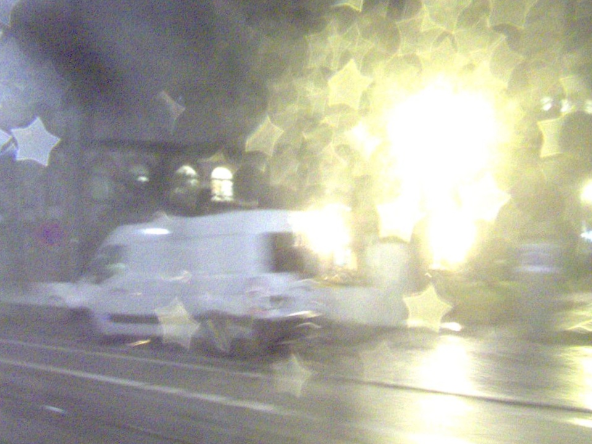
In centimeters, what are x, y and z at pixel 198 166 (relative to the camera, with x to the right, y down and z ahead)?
(-550, -300, 3401)

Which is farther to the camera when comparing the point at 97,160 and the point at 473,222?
the point at 473,222

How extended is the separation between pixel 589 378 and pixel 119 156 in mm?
27282

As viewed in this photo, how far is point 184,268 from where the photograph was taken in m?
10.8

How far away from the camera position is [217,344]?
412 inches

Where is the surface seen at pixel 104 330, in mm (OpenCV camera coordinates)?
(-3871, 2114, 11938)

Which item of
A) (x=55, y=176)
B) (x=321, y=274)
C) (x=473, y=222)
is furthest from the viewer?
(x=473, y=222)

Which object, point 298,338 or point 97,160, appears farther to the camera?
point 97,160

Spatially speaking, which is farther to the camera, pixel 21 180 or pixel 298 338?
pixel 21 180

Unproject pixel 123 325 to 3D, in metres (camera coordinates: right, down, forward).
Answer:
(-3.37, 1.96, 11.59)

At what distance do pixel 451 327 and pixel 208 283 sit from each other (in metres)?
6.03

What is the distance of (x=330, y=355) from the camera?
34.6ft

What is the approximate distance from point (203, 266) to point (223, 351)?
147 centimetres

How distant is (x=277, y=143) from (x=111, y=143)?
9.22 m

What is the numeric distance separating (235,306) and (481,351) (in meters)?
4.31

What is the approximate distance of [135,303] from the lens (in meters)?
11.4

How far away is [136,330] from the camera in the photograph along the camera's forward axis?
11.4 m

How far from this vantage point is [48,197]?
3229cm

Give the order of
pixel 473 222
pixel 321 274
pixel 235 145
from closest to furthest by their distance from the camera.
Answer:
1. pixel 321 274
2. pixel 235 145
3. pixel 473 222

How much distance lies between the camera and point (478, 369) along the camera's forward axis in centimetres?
944

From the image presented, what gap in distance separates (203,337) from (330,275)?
7.98 ft

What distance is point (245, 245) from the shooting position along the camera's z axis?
10.2 metres

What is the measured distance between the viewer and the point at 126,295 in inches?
456
